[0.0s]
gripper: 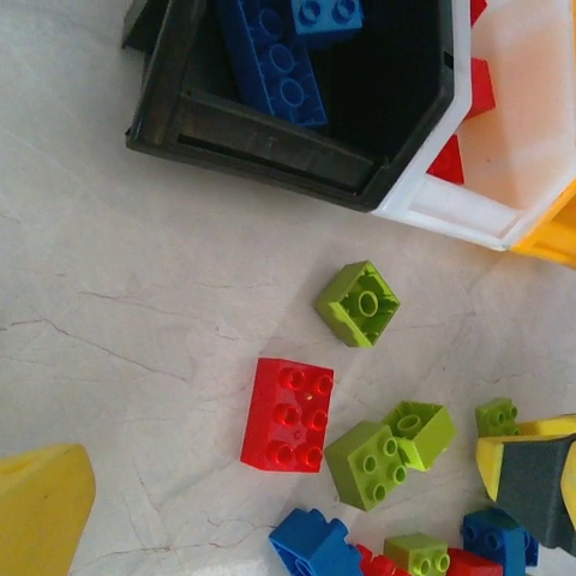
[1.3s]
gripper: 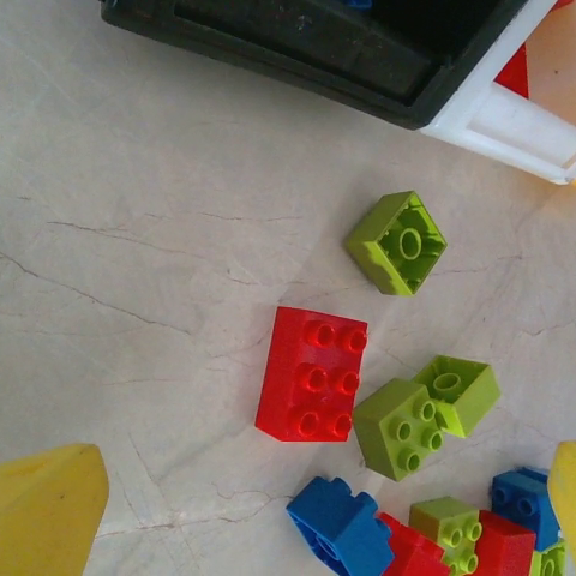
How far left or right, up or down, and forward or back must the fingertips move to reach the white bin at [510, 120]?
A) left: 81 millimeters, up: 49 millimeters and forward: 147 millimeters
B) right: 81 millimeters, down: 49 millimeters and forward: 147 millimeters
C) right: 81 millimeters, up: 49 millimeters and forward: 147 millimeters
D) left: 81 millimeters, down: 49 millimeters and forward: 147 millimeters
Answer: C) right: 81 millimeters, up: 49 millimeters and forward: 147 millimeters
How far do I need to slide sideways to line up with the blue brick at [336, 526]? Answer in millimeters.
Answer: right: 4 millimeters
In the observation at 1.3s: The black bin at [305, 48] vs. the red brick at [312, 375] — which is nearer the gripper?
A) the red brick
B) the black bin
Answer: A) the red brick
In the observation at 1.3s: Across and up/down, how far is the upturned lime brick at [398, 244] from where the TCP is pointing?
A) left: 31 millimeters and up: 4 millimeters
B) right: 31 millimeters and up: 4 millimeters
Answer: B) right: 31 millimeters and up: 4 millimeters
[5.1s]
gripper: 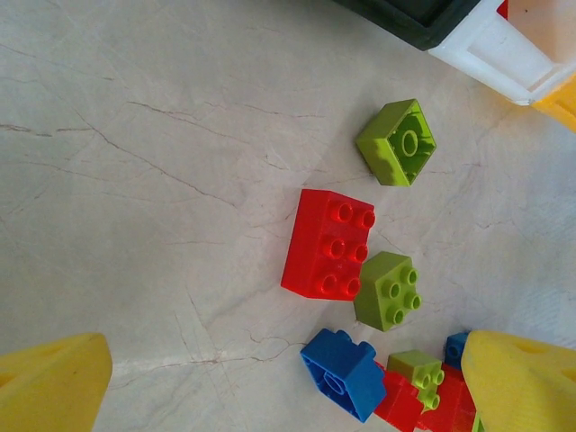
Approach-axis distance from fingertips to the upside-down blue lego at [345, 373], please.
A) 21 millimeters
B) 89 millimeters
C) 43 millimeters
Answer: C) 43 millimeters
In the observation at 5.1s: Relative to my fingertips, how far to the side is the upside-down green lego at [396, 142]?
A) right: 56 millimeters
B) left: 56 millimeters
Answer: A) right: 56 millimeters
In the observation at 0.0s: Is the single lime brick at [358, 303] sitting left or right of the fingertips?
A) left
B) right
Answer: B) right
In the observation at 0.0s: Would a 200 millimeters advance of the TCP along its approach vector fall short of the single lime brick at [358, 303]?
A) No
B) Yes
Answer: A) No
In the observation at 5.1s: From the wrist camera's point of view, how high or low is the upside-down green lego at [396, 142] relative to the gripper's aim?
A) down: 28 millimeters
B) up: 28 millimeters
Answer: B) up: 28 millimeters
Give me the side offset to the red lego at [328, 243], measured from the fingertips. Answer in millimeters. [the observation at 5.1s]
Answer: right: 19 millimeters
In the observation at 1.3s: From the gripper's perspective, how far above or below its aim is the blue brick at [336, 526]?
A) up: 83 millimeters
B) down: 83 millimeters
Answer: B) down: 83 millimeters
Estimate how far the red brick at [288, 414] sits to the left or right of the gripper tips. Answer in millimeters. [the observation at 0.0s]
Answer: left: 16 millimeters
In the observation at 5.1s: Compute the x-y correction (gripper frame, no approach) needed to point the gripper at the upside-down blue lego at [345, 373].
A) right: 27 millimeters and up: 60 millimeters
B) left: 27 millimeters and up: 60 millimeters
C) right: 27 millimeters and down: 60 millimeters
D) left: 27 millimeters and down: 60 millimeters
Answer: C) right: 27 millimeters and down: 60 millimeters
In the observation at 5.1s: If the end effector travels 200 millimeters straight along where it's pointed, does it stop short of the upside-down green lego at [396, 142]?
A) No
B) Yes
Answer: A) No
